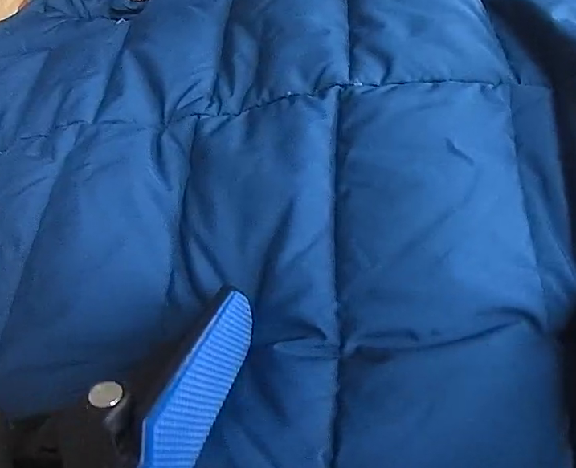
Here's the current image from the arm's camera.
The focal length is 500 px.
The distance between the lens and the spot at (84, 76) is 0.198 metres.
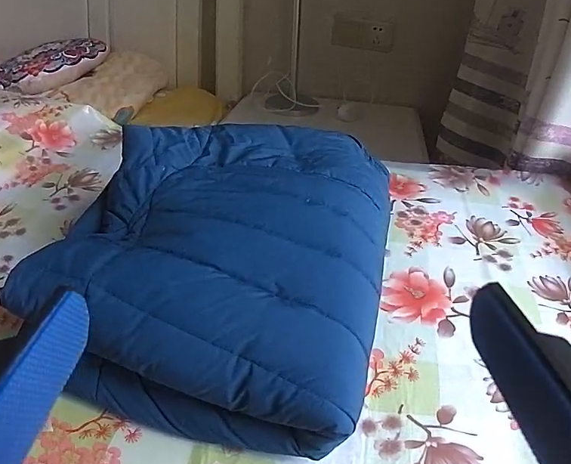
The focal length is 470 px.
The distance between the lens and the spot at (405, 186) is 0.628 metres.
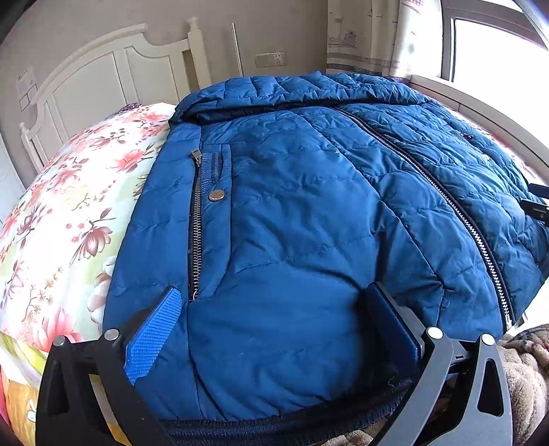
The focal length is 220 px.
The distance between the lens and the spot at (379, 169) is 0.165 metres.
